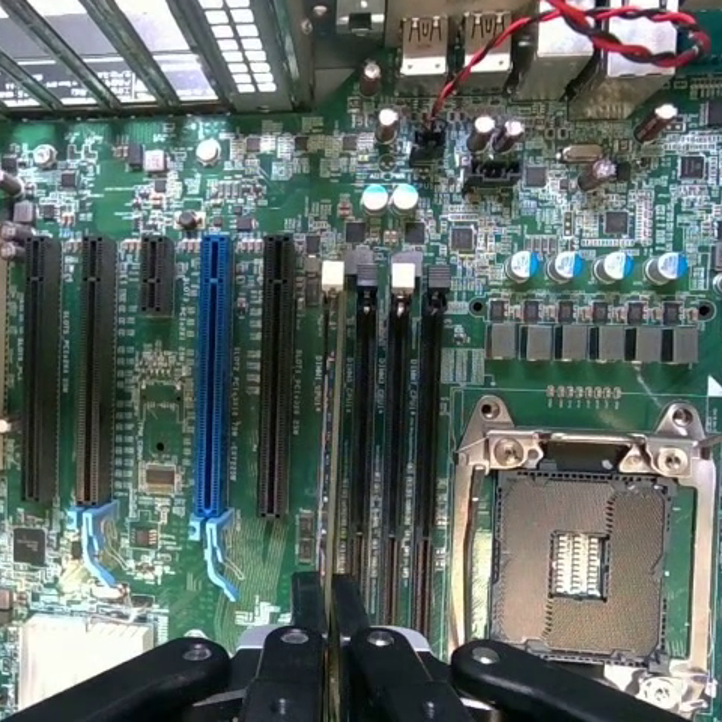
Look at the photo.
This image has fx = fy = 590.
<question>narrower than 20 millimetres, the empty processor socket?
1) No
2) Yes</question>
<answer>1) No</answer>
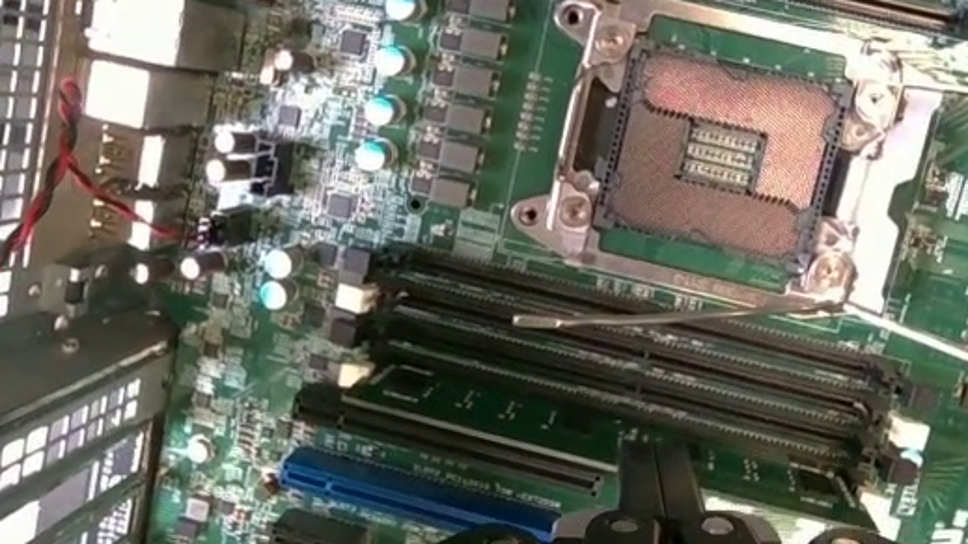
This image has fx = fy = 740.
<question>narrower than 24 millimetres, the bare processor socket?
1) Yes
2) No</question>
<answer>2) No</answer>
